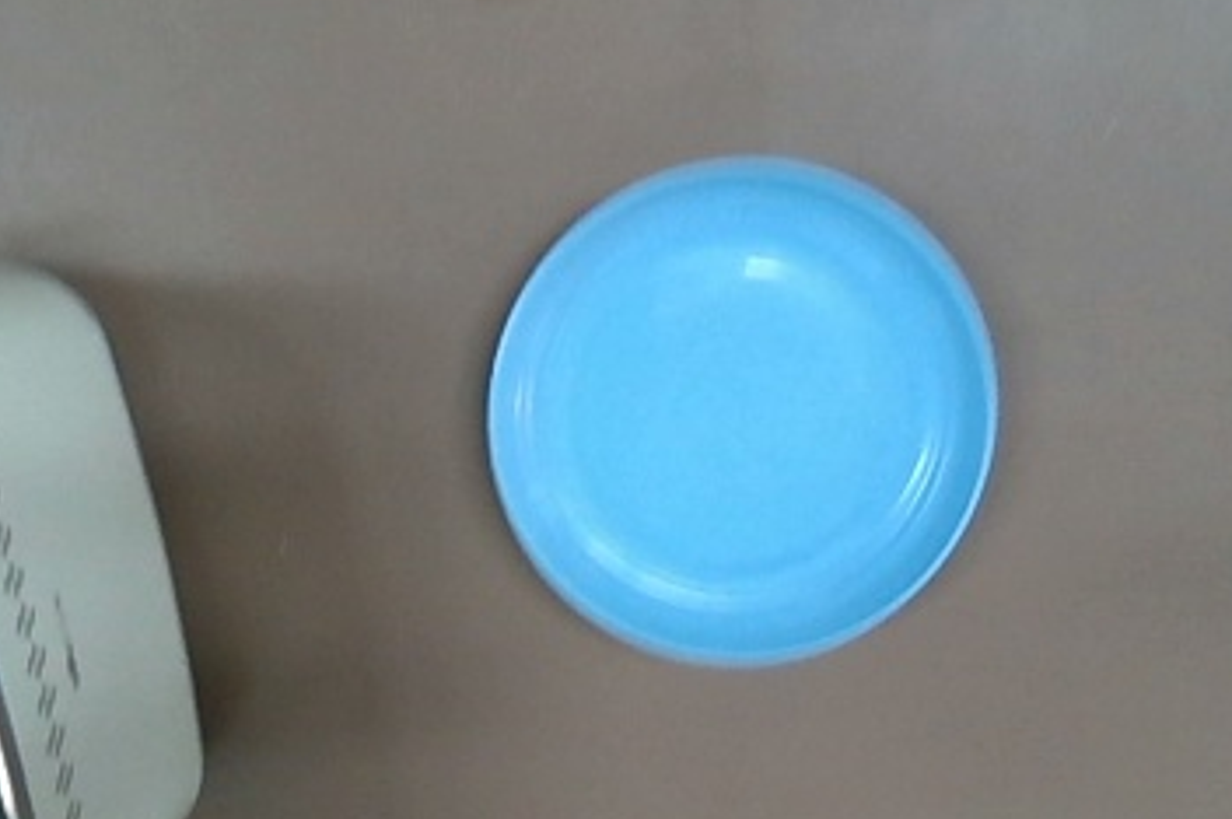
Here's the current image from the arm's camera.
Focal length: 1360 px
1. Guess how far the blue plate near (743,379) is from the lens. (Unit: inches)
about 21.5 inches
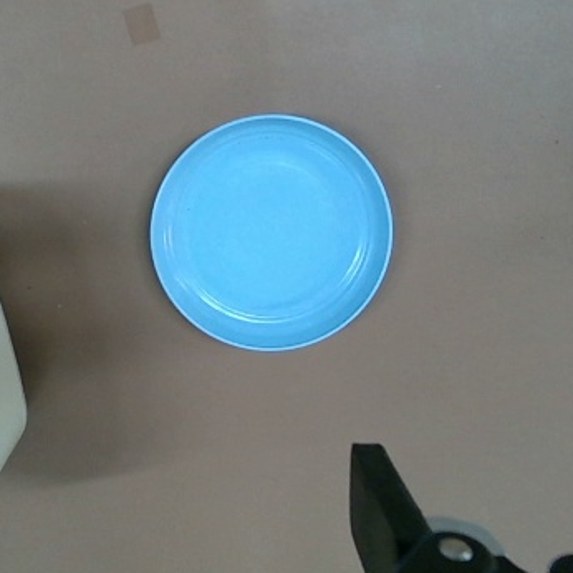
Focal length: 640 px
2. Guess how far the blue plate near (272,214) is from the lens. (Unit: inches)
about 21.3 inches
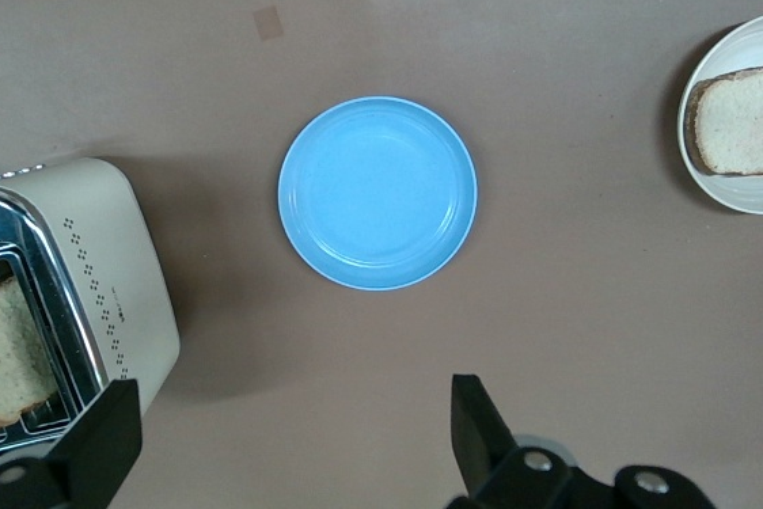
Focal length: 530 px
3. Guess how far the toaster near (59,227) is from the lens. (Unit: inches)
about 15.5 inches
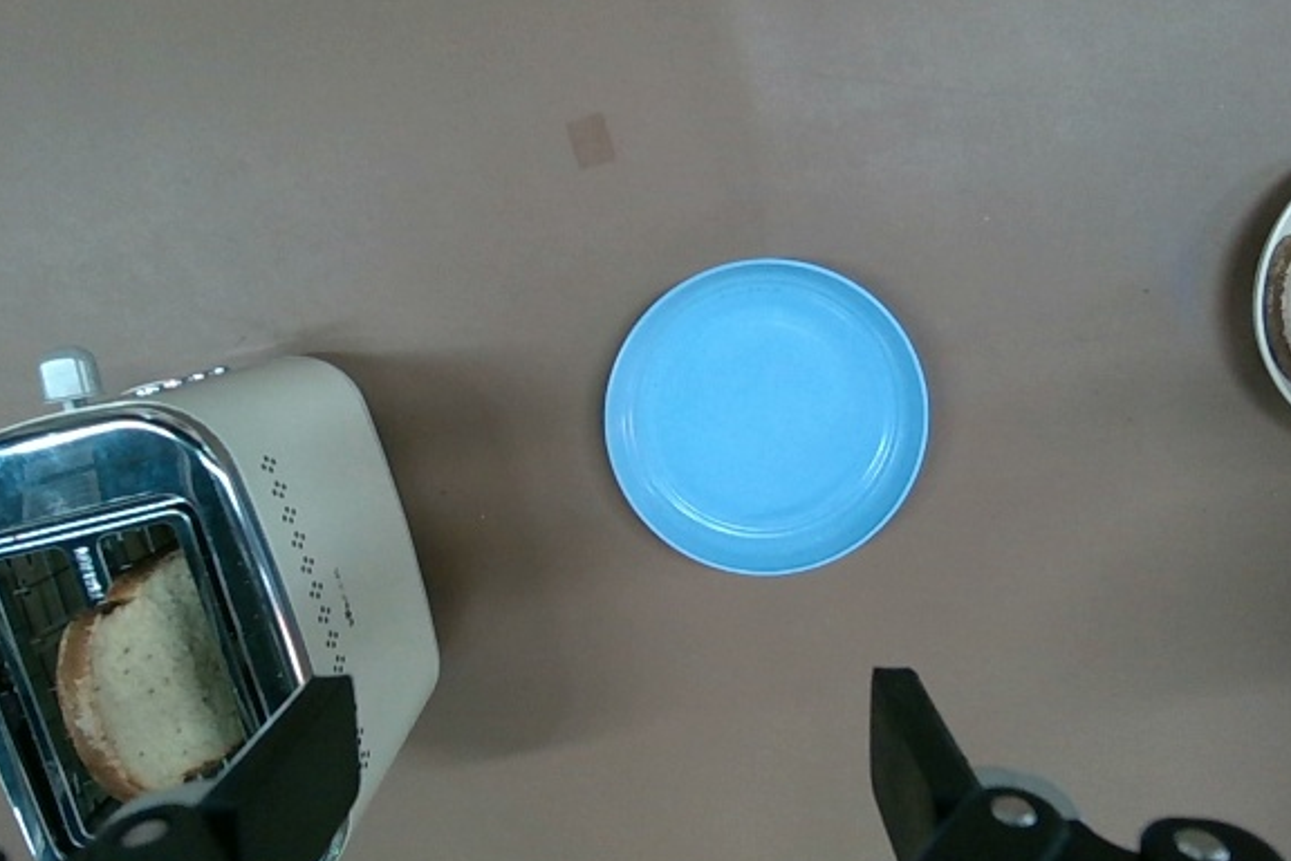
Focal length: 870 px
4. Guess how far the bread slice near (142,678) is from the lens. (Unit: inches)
about 14.7 inches
